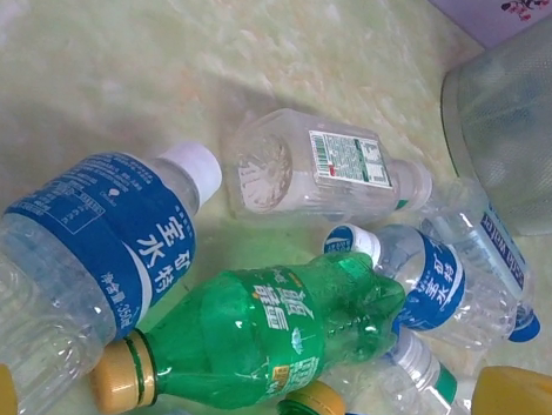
From the look of it, point column 67, row 296 is 14.0 cm from the camera.
The distance between the camera and point column 226, row 218 comes out to 26.9 cm.
Measured from the camera, point column 184, row 385 is 18.6 cm away.
The z-distance from the camera to point column 254, row 186 is 26.2 cm.
The distance between the lens and point column 24, row 162 is 19.7 cm.
In camera coordinates, point column 490, row 386 has a depth of 8.9 cm.
From the viewpoint of this photo, point column 187, row 396 is 19.0 cm away.
